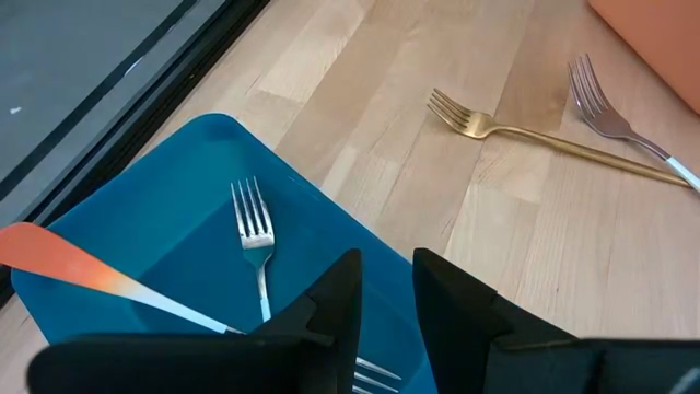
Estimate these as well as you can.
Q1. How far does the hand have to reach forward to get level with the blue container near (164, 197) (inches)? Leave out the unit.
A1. 4.0

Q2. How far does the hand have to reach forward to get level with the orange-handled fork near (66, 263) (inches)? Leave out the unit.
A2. 2.0

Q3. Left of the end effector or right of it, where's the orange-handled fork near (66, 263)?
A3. left

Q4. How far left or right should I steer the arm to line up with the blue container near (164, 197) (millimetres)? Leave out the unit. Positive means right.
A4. -124

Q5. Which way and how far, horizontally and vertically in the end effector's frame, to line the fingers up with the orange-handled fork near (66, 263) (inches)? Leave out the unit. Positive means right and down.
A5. [-5.8, 1.2]

